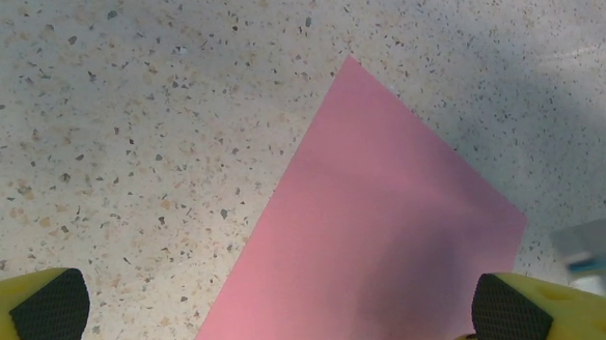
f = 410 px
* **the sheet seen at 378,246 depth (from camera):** 22.4 cm
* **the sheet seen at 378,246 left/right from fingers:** 5.5 cm to the right
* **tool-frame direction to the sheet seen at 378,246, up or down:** down
